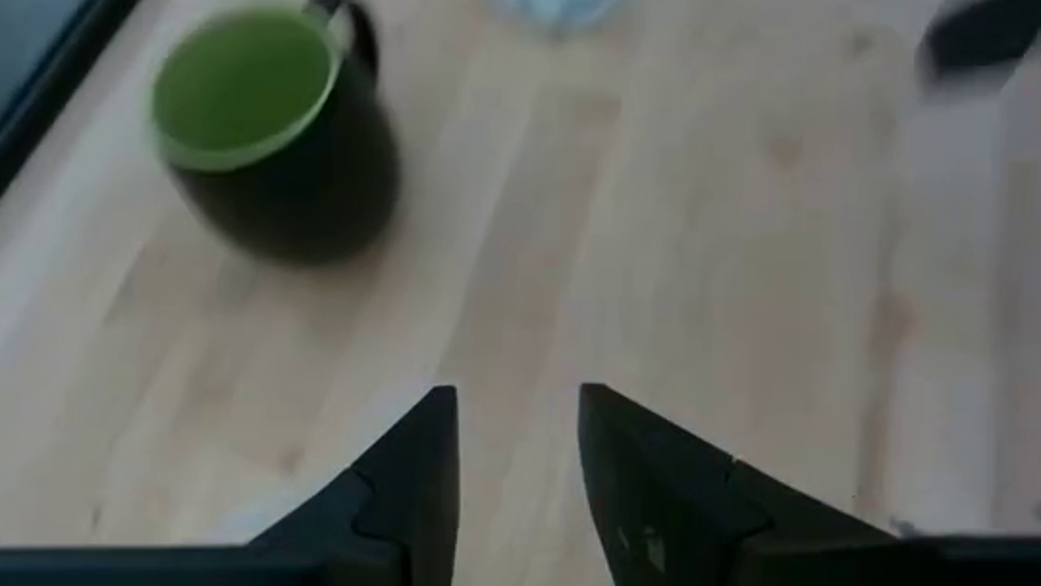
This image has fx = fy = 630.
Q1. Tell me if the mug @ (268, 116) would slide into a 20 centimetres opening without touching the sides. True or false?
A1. True.

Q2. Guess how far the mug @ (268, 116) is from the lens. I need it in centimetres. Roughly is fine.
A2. 29

